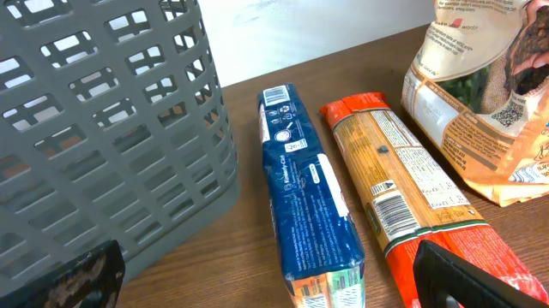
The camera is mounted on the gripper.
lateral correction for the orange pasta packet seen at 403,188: Right.
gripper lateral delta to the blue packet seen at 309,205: Right by 28 mm.
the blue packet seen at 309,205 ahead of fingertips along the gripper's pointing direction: 106 mm.
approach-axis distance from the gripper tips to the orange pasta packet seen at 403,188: 147 mm.
